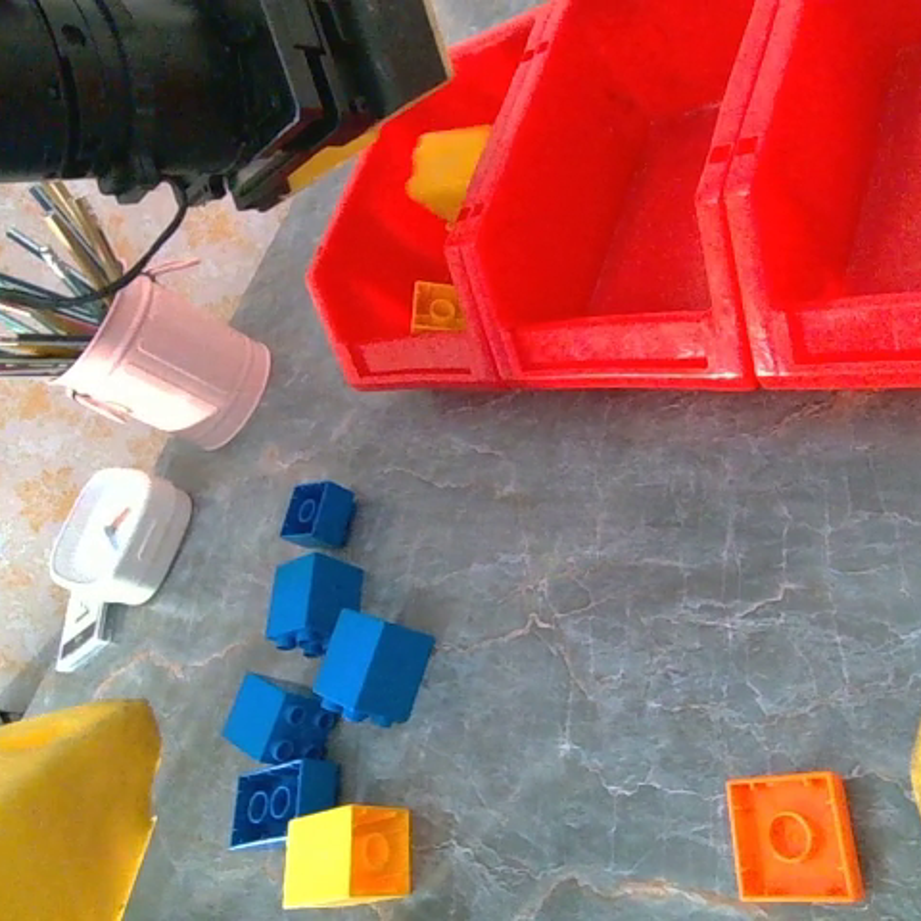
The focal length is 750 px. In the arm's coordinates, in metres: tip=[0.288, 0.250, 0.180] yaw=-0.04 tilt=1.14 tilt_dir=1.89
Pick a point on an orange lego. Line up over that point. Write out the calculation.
Orange lego: at (793, 845)
Going straight down, the gripper lands at: (904, 835)
Offset right in the image ≈ -0.028 m
Offset up in the image ≈ -0.001 m
Image right, in the arm's axes = (cos(yaw), sin(yaw)) = (cos(-0.04), sin(-0.04)) = (0.999, -0.040)
Image up, in the arm's axes = (-sin(yaw), cos(yaw)) = (0.040, 0.999)
Move = offset right × image right + offset up × image up = -0.028 × (0.999, -0.040) + (-0.001) × (0.040, 0.999) = (-0.028, 0.000) m
New position = tip + move = (0.288, 0.250) + (-0.028, 0.000) = (0.260, 0.250) m
Length of the move = √((-0.028)² + 0.000²) = 0.028 m
Already lined up (within 0.02 m)? 0.028 ≥ 0.02, so no
